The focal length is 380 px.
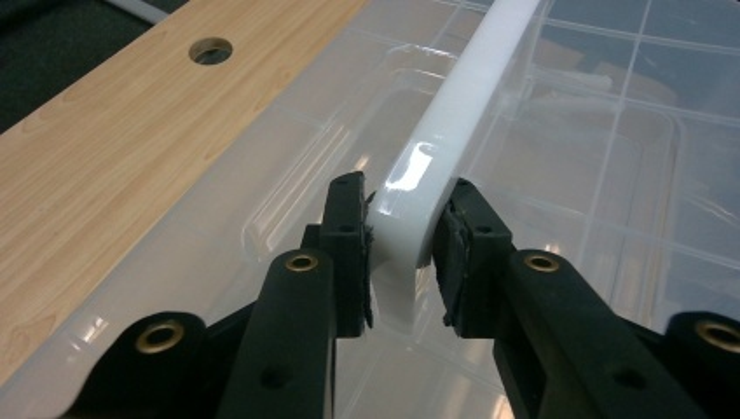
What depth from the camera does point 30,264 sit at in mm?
303

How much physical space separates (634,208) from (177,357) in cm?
40.2

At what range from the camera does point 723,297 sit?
305 mm

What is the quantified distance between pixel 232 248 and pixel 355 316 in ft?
0.854

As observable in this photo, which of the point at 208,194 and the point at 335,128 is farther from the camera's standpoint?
the point at 335,128

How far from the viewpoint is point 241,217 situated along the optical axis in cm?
33.7

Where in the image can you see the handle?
(463,103)

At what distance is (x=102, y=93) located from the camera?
397 mm

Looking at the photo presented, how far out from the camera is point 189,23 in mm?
460

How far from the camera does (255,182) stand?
35.6 centimetres

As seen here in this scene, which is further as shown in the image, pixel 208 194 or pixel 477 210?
pixel 208 194

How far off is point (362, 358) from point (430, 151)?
219 millimetres

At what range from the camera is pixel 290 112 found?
1.318 feet

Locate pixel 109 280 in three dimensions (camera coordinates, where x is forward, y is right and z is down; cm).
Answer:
(30.2, -20.9, 5.7)

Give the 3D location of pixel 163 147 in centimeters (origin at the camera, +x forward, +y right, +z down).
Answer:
(36.9, -20.2, -6.1)

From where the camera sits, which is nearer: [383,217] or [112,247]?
[383,217]

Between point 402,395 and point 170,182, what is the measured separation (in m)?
0.274

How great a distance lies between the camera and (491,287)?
0.084m
